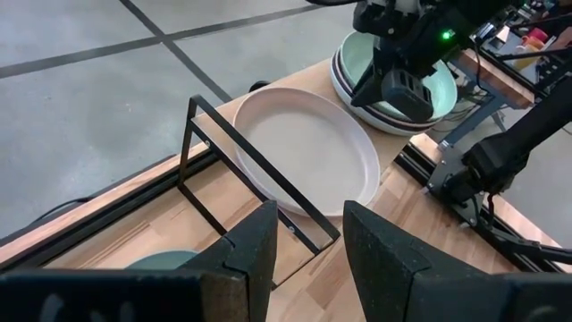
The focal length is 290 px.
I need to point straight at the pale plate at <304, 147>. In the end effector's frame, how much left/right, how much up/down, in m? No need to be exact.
right by 0.01 m, down by 0.05 m
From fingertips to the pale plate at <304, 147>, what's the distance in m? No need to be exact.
0.25 m
